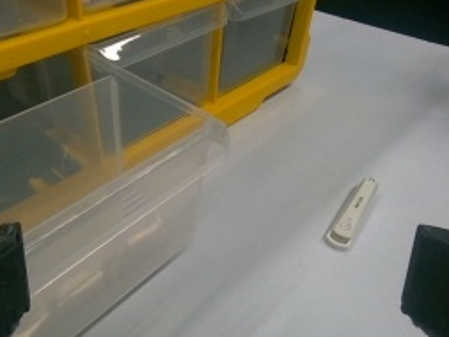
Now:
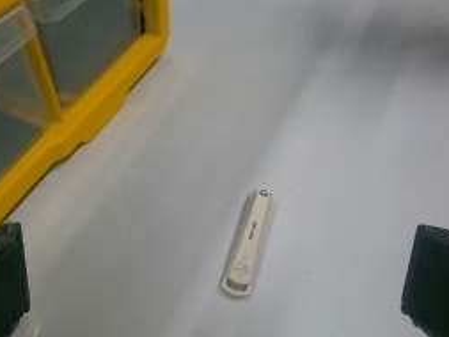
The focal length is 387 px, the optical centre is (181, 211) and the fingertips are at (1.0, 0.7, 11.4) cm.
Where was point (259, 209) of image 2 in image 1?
[366, 189]
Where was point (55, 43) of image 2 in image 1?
[229, 44]
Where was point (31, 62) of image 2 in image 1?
[211, 48]
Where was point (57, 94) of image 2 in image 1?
[219, 80]
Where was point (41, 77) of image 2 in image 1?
[214, 61]
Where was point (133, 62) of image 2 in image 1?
[272, 79]
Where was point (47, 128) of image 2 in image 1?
[202, 104]
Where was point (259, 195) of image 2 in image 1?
[368, 181]
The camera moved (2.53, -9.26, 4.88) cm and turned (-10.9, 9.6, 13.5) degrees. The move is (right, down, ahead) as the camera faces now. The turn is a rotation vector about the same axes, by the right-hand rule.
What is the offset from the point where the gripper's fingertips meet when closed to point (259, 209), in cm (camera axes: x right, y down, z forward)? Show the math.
Match in image 1: (366, 189)
Lens distortion: small
With the camera's turn undone = (366, 189) rotated by (10.9, -9.6, -13.5) degrees = (279, 83)
Shift in y = 83 − 209 = -126 px
Pixels from centre = 83 − 211 = -128 px
Depth = (focal length × move down − pixels from centre × move ahead) ÷ shift = (387 × (-9.26) − (-128) × 4.88) ÷ (-126) = (-3583.62 − (-624.64)) ÷ (-126) = -2958.98 ÷ (-126) = 23.5 cm
Right of the camera = (x − centre x) × depth ÷ focal length = (259 − 181) × 23.5 ÷ 387 = 4.7 cm
Down from the camera = (y − centre y) × depth ÷ focal length = (209 − 211) × 23.5 ÷ 387 = -0.1 cm
Offset = (right, down, depth) − fingertips = (4.7, -0.1, 23.5) − (1.0, 0.7, 11.4) = (3.7, -0.8, 12.1) cm
Would closing now pinch that exact spot? no
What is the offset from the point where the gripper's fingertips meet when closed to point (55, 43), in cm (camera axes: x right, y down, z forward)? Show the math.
Match in image 1: (229, 44)
Lens distortion: small
With the camera's turn undone = (229, 44) rotated by (10.9, -9.6, -13.5) degrees = (112, -52)
Shift in y = -52 − 43 = -95 px
Pixels from centre = -52 − 211 = -263 px
Depth = (focal length × move down − pixels from centre × move ahead) ÷ shift = (387 × (-9.26) − (-263) × 4.88) ÷ (-95) = (-3583.62 − (-1283.44)) ÷ (-95) = -2300.18 ÷ (-95) = 24.2 cm
Right of the camera = (x − centre x) × depth ÷ focal length = (55 − 181) × 24.2 ÷ 387 = -7.9 cm
Down from the camera = (y − centre y) × depth ÷ focal length = (43 − 211) × 24.2 ÷ 387 = -10.5 cm
Offset = (right, down, depth) − fingertips = (-7.9, -10.5, 24.2) − (1.0, 0.7, 11.4) = (-8.9, -11.2, 12.8) cm
Would closing now pinch that exact spot? no
